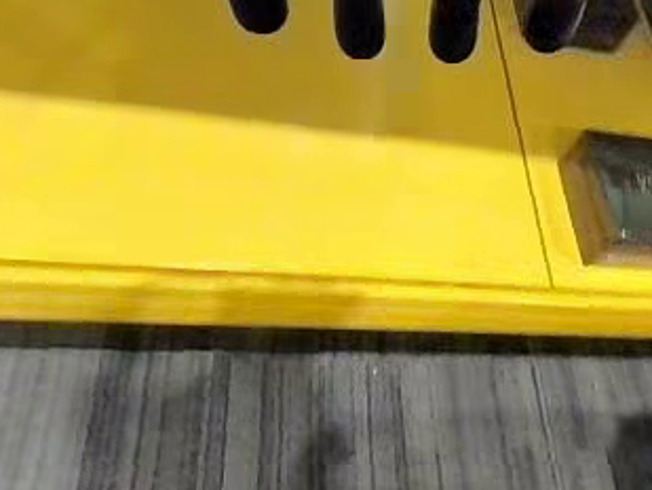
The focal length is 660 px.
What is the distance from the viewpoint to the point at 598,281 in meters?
0.47

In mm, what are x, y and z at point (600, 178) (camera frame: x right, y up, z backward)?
(207, 50, -478)

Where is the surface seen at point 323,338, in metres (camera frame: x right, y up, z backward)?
(0.000, -0.087, -0.626)

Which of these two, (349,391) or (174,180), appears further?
(349,391)

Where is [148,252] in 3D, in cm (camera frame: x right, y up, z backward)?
(-10.6, -0.4, -42.1)

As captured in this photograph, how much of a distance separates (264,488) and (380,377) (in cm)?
13.8

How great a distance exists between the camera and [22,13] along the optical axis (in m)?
0.49

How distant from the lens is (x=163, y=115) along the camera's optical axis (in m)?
0.47

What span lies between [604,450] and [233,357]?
36.4 centimetres

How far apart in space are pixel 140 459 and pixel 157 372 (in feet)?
0.23

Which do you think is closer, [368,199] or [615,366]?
[368,199]

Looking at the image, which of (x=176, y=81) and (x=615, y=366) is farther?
(x=615, y=366)

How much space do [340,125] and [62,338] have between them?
0.968ft

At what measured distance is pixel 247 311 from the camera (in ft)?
1.48

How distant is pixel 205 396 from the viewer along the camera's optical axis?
58.9 centimetres

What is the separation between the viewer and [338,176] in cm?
47.7

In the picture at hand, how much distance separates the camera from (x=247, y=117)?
19.20 inches

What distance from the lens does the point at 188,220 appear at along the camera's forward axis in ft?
1.44

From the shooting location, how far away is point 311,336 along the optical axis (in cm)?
62.5

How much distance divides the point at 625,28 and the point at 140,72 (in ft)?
1.51

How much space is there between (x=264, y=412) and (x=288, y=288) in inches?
7.94
